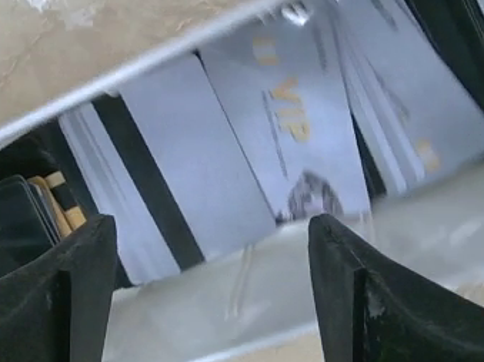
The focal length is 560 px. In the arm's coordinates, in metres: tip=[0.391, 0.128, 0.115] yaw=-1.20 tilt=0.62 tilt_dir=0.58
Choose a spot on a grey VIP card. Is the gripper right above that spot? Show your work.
Grey VIP card: at (274, 77)
Spot straight below the gripper: (248, 136)
Gap right in the image ≈ 0.011 m
Gap up in the image ≈ 0.026 m
Image right, in the arm's axes = (cos(yaw), sin(yaw)) = (cos(-1.20), sin(-1.20)) = (0.362, -0.932)
Image up, in the arm's axes = (-sin(yaw), cos(yaw)) = (0.932, 0.362)
Move = gap right × image right + gap up × image up = 0.011 × (0.362, -0.932) + 0.026 × (0.932, 0.362) = (0.028, -0.001) m
Target = tip + move = (0.391, 0.128) + (0.028, -0.001) = (0.419, 0.127) m
Distance to move = √(0.028² + (-0.001)²) = 0.028 m
Lined up (within 0.02 m)? 0.028 ≥ 0.02, so no
